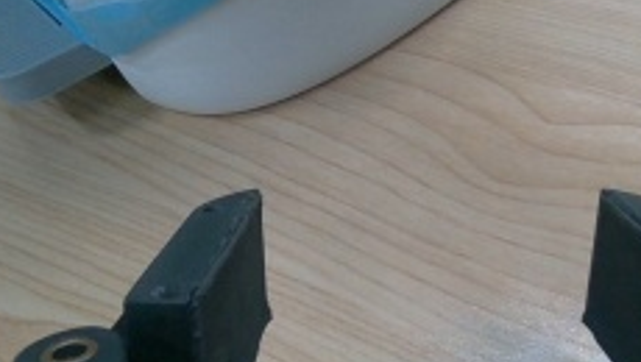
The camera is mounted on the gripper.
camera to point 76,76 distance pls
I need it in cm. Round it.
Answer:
19 centimetres
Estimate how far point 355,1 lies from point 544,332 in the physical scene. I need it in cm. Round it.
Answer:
11 centimetres
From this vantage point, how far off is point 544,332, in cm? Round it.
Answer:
12 centimetres
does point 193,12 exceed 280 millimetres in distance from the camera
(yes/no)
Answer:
no
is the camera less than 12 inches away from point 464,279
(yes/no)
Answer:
yes
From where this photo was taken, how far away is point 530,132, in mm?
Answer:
162 millimetres
